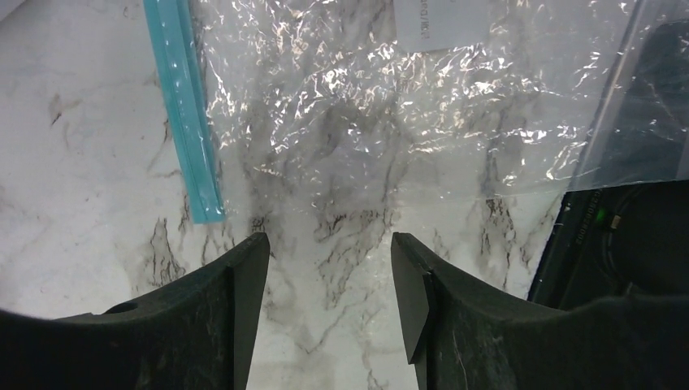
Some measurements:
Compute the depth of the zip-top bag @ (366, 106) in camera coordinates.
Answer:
~16.9 cm
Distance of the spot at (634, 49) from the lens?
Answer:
~17.2 cm
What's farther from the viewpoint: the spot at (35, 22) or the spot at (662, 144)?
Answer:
the spot at (662, 144)
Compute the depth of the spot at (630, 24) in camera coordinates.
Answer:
~16.6 cm
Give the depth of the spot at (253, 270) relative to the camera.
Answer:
~12.5 cm
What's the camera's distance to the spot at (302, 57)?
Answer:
~16.0 cm
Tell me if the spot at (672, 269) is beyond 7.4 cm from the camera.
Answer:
yes
